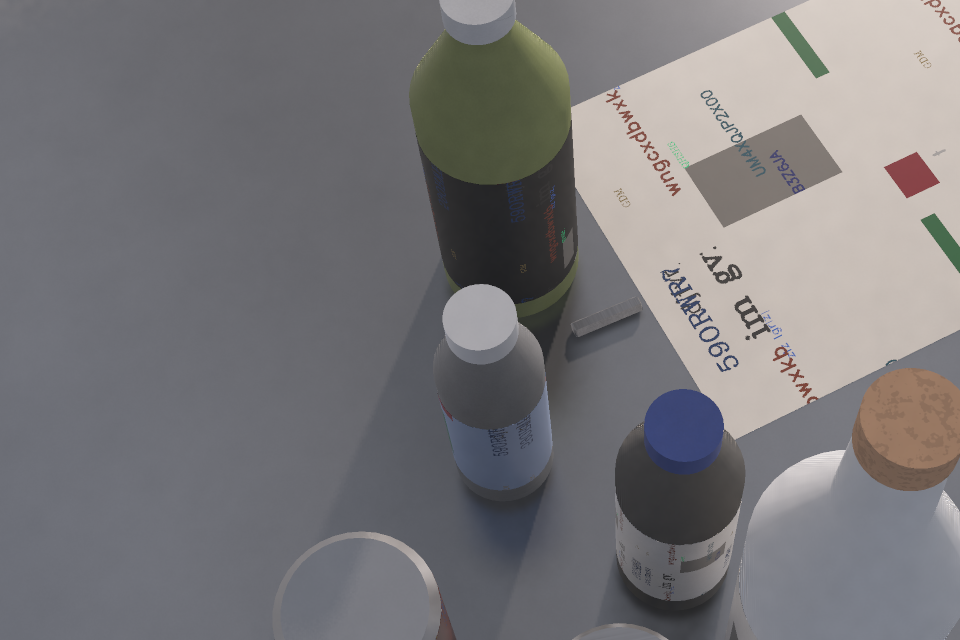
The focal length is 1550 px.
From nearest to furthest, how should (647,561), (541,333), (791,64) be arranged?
(647,561) < (541,333) < (791,64)

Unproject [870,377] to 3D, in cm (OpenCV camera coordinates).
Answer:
(19.0, 2.8, 75.7)

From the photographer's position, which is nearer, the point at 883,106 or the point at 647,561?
the point at 647,561

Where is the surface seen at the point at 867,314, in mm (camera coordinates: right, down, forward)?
(193, -3, 773)

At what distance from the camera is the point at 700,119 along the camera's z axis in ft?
2.734

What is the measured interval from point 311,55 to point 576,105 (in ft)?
0.505

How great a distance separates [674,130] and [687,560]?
0.273m

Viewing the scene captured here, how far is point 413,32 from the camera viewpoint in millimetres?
876

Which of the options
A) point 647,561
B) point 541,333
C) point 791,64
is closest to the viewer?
point 647,561

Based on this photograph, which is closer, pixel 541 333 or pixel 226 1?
pixel 541 333

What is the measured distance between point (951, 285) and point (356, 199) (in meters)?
0.309

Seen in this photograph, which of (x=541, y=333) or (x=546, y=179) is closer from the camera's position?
(x=546, y=179)

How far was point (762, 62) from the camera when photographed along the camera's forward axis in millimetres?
847

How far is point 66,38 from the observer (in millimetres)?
895

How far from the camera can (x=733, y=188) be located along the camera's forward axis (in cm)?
81.2

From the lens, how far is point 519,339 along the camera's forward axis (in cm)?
64.1

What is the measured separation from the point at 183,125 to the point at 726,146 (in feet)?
0.976

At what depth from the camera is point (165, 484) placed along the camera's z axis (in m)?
0.762

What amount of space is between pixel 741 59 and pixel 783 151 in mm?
63

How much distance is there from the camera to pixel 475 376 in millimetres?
638

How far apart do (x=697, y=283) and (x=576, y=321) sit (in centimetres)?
6.6

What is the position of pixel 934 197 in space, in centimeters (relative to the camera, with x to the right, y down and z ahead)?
(23.4, -6.3, 80.0)

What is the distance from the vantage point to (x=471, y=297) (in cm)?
62.9
